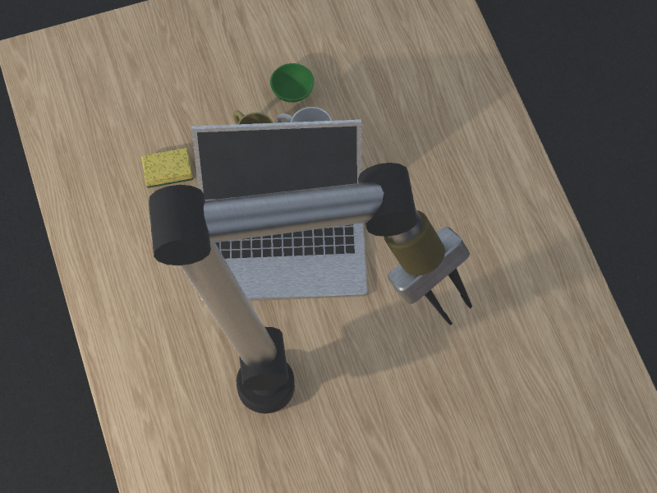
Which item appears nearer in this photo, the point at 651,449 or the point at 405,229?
the point at 405,229

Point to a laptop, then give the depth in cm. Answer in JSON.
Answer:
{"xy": [281, 169], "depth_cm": 264.3}

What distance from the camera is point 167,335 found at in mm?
2591

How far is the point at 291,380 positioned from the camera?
251.4cm

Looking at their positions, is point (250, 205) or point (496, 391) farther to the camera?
point (496, 391)

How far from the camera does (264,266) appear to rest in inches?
103.86

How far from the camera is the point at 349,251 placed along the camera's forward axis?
2650mm

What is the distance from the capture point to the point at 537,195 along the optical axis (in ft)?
8.907

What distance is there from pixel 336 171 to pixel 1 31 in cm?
144.1

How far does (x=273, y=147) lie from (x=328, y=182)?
0.446 feet

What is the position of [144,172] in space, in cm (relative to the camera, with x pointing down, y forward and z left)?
(-13.9, 270.8, 34.3)

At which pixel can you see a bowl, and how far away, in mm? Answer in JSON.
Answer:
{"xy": [291, 82], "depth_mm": 2824}

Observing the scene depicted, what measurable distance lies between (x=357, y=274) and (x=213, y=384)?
0.331 m

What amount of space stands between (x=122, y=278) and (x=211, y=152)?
0.930ft

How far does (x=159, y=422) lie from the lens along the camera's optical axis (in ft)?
8.261

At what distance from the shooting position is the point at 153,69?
111.95 inches

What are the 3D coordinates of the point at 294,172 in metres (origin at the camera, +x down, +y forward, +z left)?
(-0.134, 2.651, 0.062)

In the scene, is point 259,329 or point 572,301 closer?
point 259,329

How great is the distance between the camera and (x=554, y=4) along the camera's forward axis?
3.765 m
